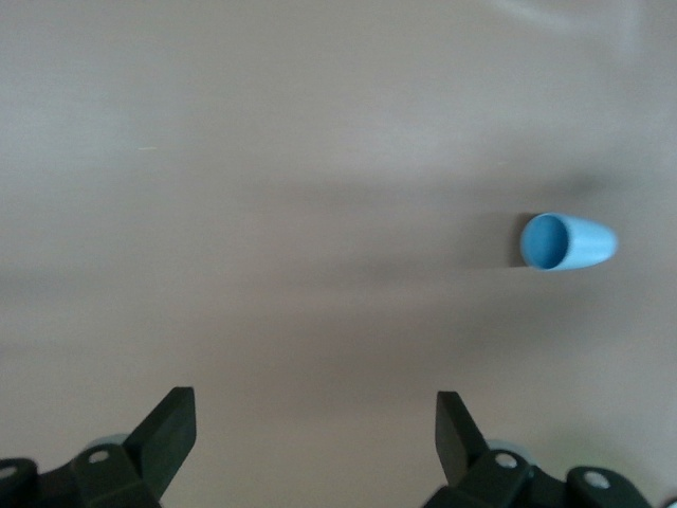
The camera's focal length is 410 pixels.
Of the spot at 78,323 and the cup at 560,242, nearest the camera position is the spot at 78,323.
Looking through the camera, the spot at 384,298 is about 53.6 centimeters away.
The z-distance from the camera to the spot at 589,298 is 64.0 centimeters.
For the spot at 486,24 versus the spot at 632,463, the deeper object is the spot at 632,463.
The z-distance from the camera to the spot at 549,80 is 53.8 centimeters.
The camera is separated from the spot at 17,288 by 41.4 centimeters.
